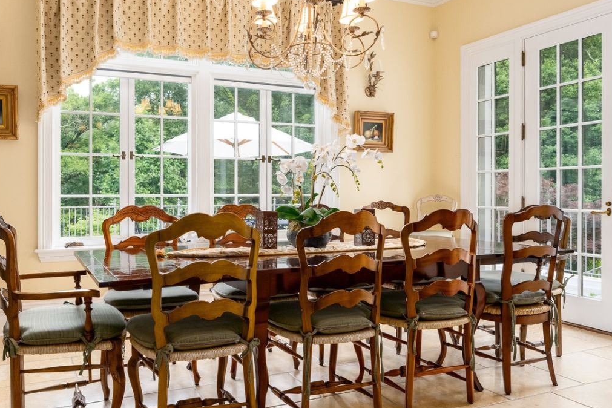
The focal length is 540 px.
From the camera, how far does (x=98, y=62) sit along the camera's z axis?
4.12 m

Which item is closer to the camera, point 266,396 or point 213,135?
point 266,396

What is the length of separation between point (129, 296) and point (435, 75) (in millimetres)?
4109

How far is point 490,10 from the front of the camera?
16.5ft

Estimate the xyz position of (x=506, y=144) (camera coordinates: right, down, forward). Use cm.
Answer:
(182, -54, 489)

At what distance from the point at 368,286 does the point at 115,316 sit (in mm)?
1585

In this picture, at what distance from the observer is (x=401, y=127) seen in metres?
5.61

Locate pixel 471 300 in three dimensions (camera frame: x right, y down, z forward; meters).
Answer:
(0.83, 0.49, 2.73)

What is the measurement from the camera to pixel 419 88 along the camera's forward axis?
18.7ft

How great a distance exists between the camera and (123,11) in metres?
4.22

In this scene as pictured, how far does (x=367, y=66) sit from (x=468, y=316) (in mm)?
2944

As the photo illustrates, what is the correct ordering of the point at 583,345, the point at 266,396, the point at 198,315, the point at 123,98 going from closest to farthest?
the point at 198,315 < the point at 266,396 < the point at 583,345 < the point at 123,98

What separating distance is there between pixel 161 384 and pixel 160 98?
3091mm

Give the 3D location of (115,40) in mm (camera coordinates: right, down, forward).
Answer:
(-1482, -1276, 4149)

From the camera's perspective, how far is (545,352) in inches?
120

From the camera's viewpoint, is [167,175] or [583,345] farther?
[167,175]

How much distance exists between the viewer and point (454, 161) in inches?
216

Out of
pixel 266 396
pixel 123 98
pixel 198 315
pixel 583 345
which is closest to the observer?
pixel 198 315

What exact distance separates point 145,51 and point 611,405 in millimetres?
3944

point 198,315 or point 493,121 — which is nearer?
point 198,315

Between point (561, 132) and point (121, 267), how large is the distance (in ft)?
11.8

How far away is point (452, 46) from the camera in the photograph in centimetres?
549

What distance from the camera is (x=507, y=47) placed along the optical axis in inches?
190
